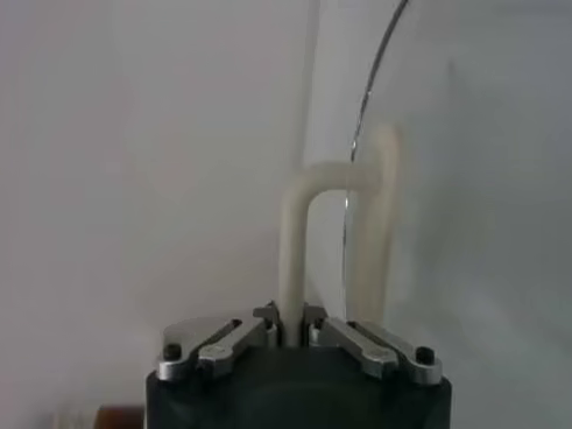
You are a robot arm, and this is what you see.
(1) Please compare the point at <196, 204> and the point at <352, 113> and say which is nearer to the camera.
Solution: the point at <352, 113>
(2) How far from the camera would you say the point at <195, 281> is in cm?
Solution: ~55.7 centimeters
(3) Can you tell how far the point at <306, 78> is from the camera in cm?
Solution: ~46.1 centimeters
(4) Find the depth of the point at <550, 371>. Report lengths in cm.
Solution: ~16.4 centimeters
(5) How much greater is the camera distance to the point at <197, 293> than to the point at <244, 63> in cm?
Solution: ~12.3 centimeters
(6) Please estimate how far the point at <306, 78> lies from the point at <196, 204>. Report lengths in cm.
Solution: ~21.3 centimeters
(7) Please compute the straight-line distance between the point at <550, 371> and the point at <352, 113>. Report lengths in cm.
Solution: ~24.7 centimeters
